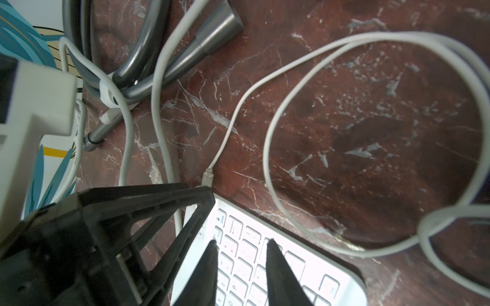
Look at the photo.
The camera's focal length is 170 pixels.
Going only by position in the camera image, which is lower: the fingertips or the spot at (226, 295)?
In the camera image, the spot at (226, 295) appears lower than the fingertips.
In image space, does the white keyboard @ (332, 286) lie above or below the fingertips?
In the photo, the white keyboard @ (332, 286) is below the fingertips.
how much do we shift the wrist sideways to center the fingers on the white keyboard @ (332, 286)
From here, 5.9cm right.
